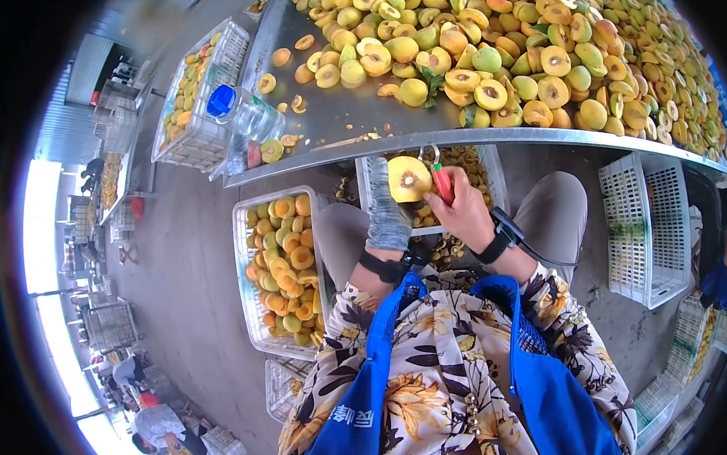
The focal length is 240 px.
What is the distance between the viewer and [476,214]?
28.5cm

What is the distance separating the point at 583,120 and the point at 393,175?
0.419m

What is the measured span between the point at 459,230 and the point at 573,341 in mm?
222

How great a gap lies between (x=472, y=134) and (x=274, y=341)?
87.4 centimetres

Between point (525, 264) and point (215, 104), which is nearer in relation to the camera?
point (525, 264)

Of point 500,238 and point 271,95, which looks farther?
point 271,95

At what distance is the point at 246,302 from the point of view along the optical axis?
74.3 cm

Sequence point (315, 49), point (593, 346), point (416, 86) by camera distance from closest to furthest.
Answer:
1. point (593, 346)
2. point (416, 86)
3. point (315, 49)

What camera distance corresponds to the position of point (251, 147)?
496 millimetres

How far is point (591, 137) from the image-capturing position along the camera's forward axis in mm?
273

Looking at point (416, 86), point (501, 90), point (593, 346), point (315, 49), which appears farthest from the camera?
point (315, 49)

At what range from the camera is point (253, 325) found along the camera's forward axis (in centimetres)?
74.4

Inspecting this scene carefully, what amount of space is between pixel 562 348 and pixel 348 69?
61.6 cm

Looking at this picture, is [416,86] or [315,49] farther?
[315,49]

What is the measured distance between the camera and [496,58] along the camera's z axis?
317mm

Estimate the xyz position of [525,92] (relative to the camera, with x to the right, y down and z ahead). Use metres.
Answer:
(0.291, -0.256, 0.314)

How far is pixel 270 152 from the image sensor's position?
1.669 feet

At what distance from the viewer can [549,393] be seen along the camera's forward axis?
0.125 meters

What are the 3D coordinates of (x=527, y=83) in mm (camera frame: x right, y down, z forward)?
(294, -273, 305)

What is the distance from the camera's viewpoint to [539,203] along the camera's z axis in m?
0.368

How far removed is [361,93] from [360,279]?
1.312 feet

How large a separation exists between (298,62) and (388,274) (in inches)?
24.81

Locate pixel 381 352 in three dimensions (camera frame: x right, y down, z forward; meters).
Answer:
(0.015, 0.121, 0.210)
